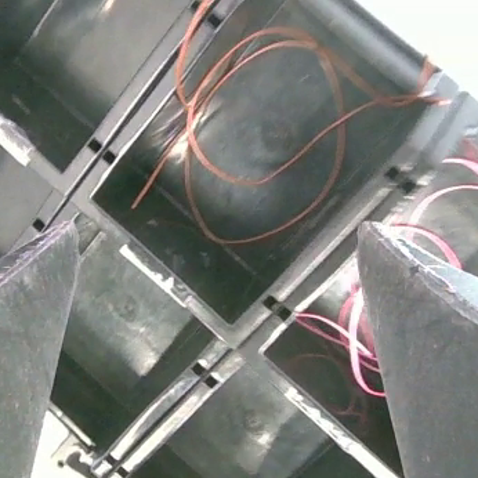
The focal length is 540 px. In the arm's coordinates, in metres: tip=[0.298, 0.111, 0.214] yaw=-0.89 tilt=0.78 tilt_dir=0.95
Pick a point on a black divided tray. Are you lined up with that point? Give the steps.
Black divided tray: pixel (35, 115)
Going straight down, the gripper lands at: (299, 152)
Gap right in the image: about -0.153 m
Gap up in the image: about 0.025 m
Image right, in the arm's axes = (cos(yaw), sin(yaw)) = (cos(-0.89), sin(-0.89)) = (0.629, -0.777)
Image up, in the arm's axes = (-sin(yaw), cos(yaw)) = (0.777, 0.629)
Move = gap right * image right + gap up * image up = -0.153 * (0.629, -0.777) + 0.025 * (0.777, 0.629) = (-0.077, 0.135) m
New position = tip + move = (0.298, 0.111) + (-0.077, 0.135) = (0.221, 0.246) m
Length of the move = sqrt((-0.077)^2 + 0.135^2) = 0.155 m
Lined up (within 0.02 m)? 0.155 >= 0.02, so no
